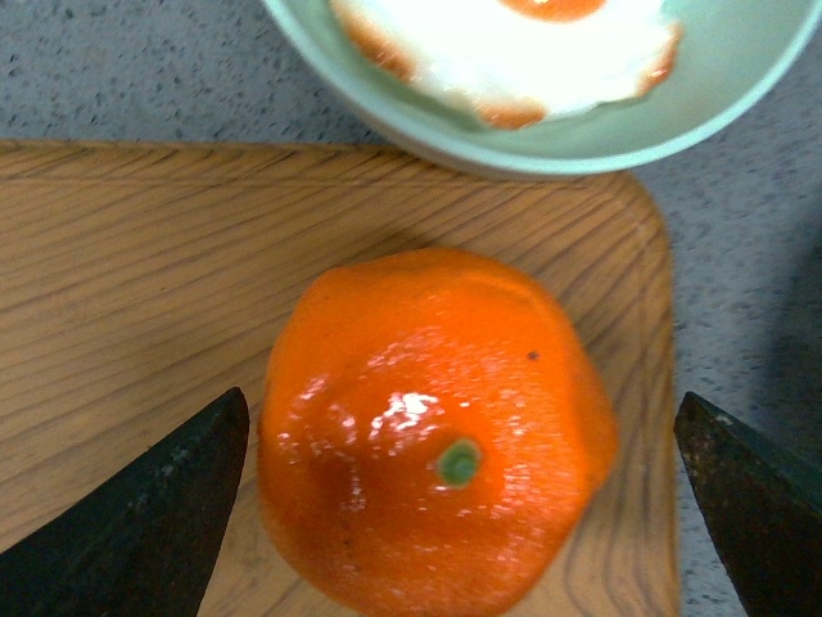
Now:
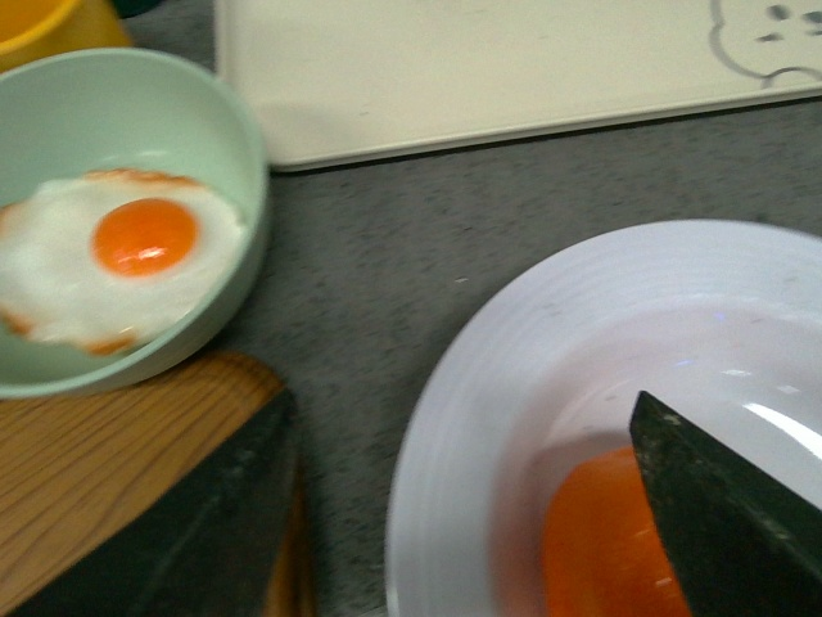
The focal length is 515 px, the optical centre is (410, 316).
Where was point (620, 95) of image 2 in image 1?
out of view
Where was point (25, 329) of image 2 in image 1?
[406, 66]
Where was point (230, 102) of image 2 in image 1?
out of view
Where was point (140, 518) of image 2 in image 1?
on the gripper
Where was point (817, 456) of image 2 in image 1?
out of view
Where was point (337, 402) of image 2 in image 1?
[706, 246]
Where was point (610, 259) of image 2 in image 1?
out of view
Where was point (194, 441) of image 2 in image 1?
[577, 264]
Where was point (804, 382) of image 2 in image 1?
out of view
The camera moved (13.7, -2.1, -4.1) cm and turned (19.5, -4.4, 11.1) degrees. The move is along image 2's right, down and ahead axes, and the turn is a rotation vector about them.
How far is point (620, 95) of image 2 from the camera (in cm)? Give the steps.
In image 1: out of view, so can't triangulate
Depth ≈ 25.6 cm
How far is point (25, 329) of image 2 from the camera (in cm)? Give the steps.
In image 1: (406, 66)
Lens distortion: small
Without the rotation = (406, 66) rotated by (-19.5, 4.4, -11.1) degrees = (417, 259)
Disparity in x = 417 - 25 = 392 px
Pixels from centre = 417 - 410 = 7 px
Depth = (focal length × move right - pixels from centre × move ahead) / disparity = (515 × 13.7 - 7 × (-4.1)) / 392 = (7055.5 - (-28.7)) / 392 = 7084.2 / 392 = 18.1 cm
